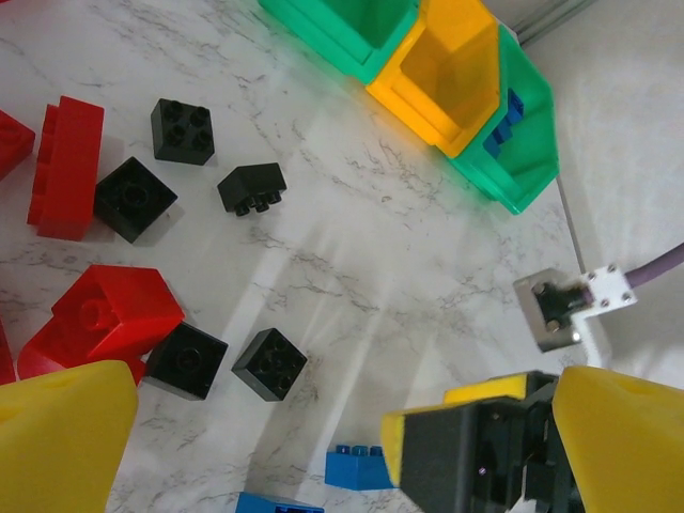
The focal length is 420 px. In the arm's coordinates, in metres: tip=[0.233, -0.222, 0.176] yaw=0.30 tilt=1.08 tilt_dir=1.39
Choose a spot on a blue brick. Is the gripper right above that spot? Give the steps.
Blue brick: at (357, 469)
Going straight down, the gripper lands at: (135, 401)
Gap right in the image: about 0.124 m
Gap up in the image: about -0.034 m
Image right, in the arm's axes = (cos(yaw), sin(yaw)) = (cos(0.30), sin(0.30)) = (0.955, 0.296)
Image up, in the arm's axes = (-sin(yaw), cos(yaw)) = (-0.296, 0.955)
Move = gap right * image right + gap up * image up = 0.124 * (0.955, 0.296) + (-0.034) * (-0.296, 0.955) = (0.128, 0.004) m
Goal = tip + move = (0.233, -0.222) + (0.128, 0.004) = (0.361, -0.218) m
Length of the move = sqrt(0.128^2 + 0.004^2) = 0.128 m
Lined up (within 0.02 m)? 0.128 >= 0.02, so no
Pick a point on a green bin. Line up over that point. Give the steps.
Green bin: at (511, 179)
Going straight down, the gripper lands at: (135, 401)
Gap right in the image: about 0.334 m
Gap up in the image: about 0.244 m
Image right, in the arm's axes = (cos(yaw), sin(yaw)) = (cos(0.30), sin(0.30)) = (0.955, 0.296)
Image up, in the arm's axes = (-sin(yaw), cos(yaw)) = (-0.296, 0.955)
Move = gap right * image right + gap up * image up = 0.334 * (0.955, 0.296) + 0.244 * (-0.296, 0.955) = (0.247, 0.332) m
Goal = tip + move = (0.233, -0.222) + (0.247, 0.332) = (0.480, 0.110) m
Length of the move = sqrt(0.247^2 + 0.332^2) = 0.414 m
Lined up already (within 0.02 m)? 0.414 >= 0.02, so no
